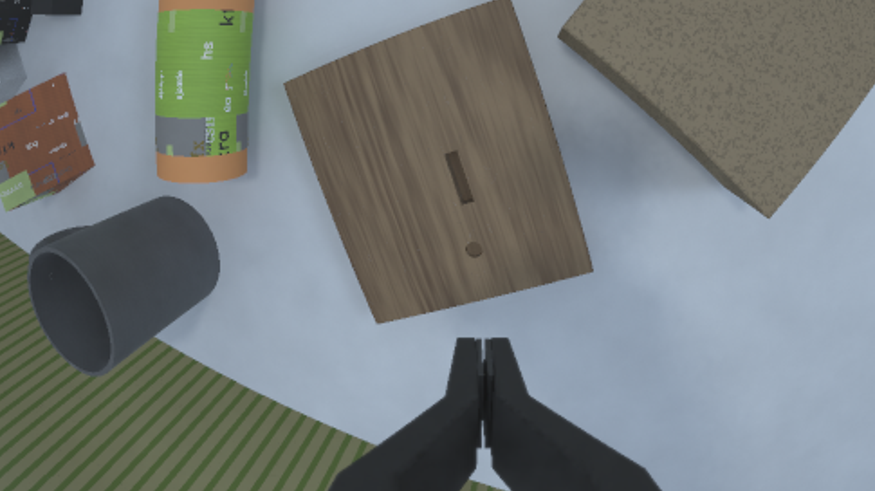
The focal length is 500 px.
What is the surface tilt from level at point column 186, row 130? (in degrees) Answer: 20 degrees.
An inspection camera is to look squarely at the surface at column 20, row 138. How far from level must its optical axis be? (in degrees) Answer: 47 degrees.
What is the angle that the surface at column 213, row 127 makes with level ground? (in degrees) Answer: 52 degrees.
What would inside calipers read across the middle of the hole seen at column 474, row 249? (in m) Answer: 0.009 m.
